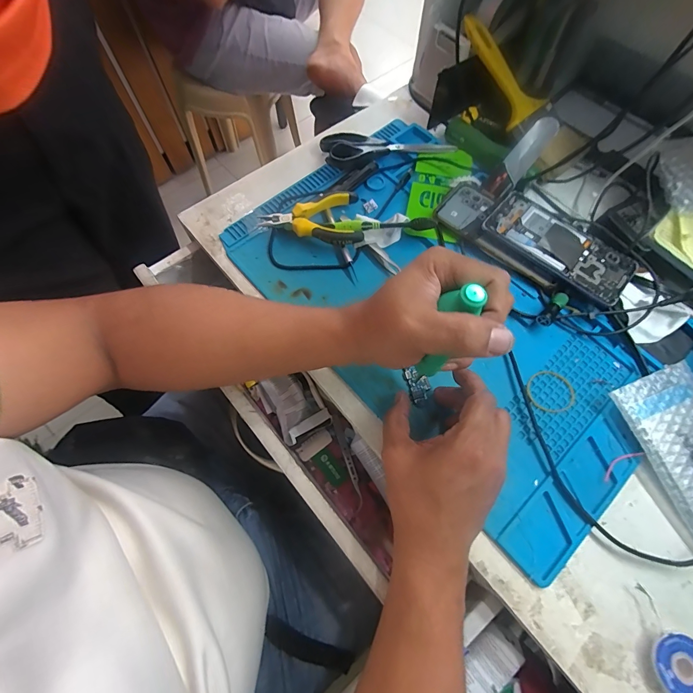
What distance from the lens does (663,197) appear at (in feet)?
1.283

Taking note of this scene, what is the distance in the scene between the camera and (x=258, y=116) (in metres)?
1.053

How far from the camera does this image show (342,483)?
41.3 centimetres

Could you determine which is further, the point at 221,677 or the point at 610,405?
the point at 610,405

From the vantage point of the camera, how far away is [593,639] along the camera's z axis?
279mm

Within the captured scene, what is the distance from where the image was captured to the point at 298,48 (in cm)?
87.5

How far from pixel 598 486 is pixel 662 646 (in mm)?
115

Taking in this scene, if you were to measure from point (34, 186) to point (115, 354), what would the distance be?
0.278m

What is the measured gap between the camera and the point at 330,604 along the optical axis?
0.428m

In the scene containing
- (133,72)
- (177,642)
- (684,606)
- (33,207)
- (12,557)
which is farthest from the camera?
(133,72)

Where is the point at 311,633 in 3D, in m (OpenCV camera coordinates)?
(-0.041, 0.334, 0.408)

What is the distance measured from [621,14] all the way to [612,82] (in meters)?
0.070

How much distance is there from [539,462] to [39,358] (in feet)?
1.361

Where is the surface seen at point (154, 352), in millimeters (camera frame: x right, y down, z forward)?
(-157, 5, 286)

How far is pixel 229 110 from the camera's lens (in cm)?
103.2

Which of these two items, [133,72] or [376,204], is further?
[133,72]

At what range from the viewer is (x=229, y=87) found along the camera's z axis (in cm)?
94.6

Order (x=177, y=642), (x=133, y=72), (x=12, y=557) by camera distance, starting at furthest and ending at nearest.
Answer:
(x=133, y=72) → (x=177, y=642) → (x=12, y=557)

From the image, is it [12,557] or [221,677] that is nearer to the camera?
[12,557]

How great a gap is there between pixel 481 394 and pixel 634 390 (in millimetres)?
172

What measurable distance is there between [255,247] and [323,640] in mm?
467

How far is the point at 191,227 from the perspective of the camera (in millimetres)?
430

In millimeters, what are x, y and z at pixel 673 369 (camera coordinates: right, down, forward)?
(315, 22, 338)
